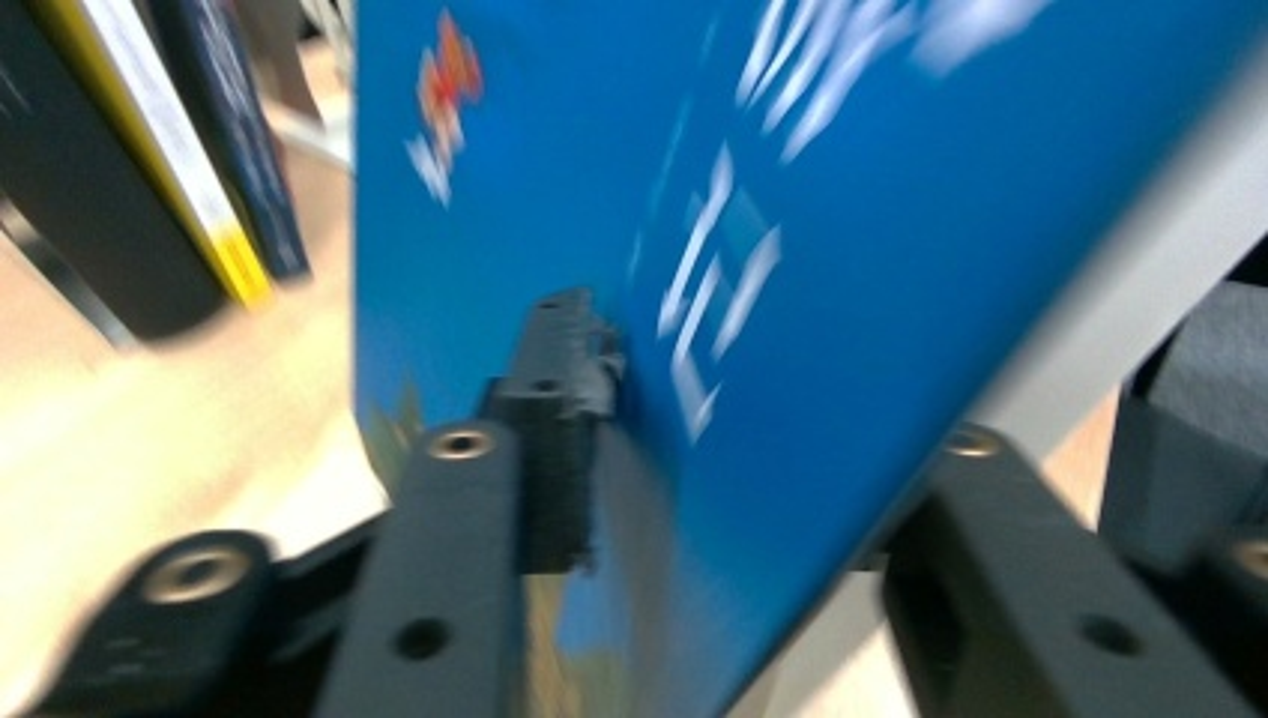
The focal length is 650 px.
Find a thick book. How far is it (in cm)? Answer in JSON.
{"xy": [213, 67], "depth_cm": 24.1}
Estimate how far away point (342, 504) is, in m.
0.22
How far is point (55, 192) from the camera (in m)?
0.22
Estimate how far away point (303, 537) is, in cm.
21.0
